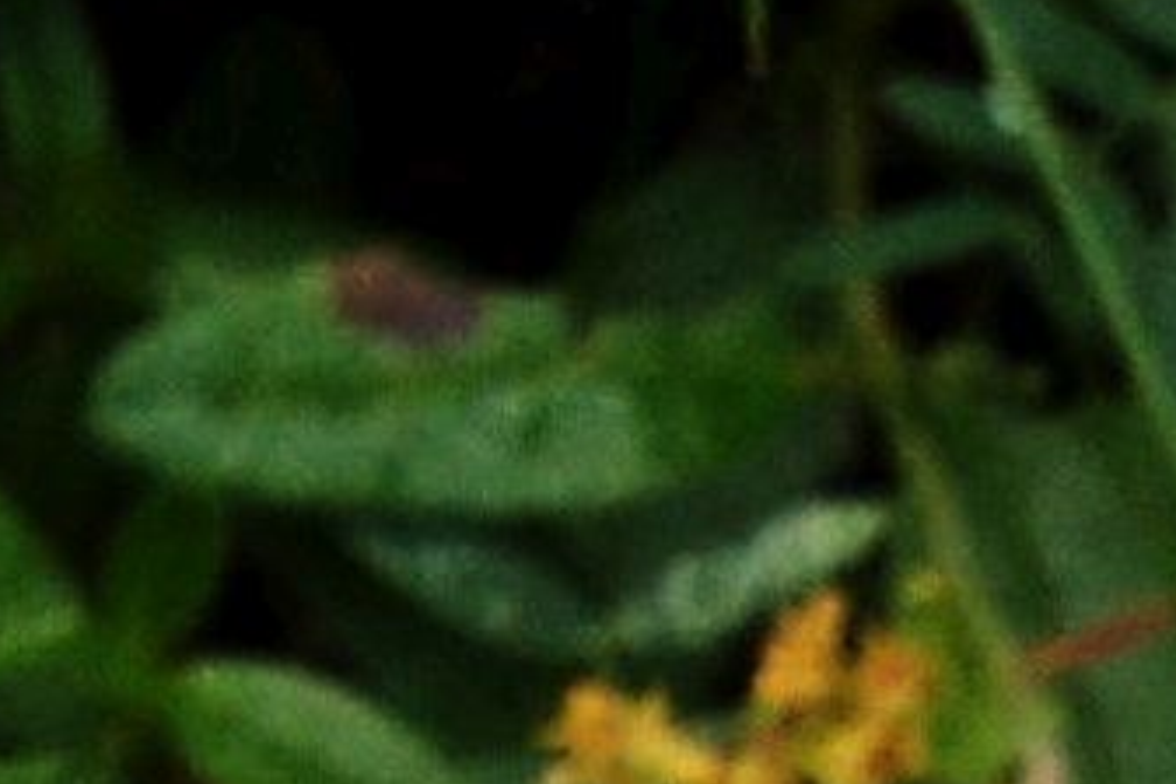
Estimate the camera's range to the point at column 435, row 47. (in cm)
16.1 centimeters.
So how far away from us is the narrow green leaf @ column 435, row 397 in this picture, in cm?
14.7 centimeters.
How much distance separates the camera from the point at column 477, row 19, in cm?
16.1 centimeters.
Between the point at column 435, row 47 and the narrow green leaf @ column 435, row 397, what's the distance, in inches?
0.7 inches.
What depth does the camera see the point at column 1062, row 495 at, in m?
0.155 meters.
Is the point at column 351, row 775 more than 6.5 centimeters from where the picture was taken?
Yep.
